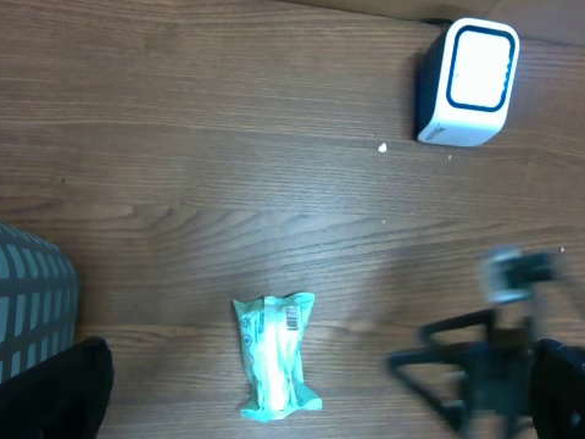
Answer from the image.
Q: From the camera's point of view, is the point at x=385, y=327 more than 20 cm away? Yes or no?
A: yes
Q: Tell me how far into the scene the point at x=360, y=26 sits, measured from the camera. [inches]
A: around 19.3 in
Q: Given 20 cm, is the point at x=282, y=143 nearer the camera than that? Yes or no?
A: no
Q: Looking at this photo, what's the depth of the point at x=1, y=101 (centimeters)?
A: around 42.1 cm
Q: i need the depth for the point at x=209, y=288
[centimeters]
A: around 43.0 cm
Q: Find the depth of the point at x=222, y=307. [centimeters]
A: around 43.0 cm
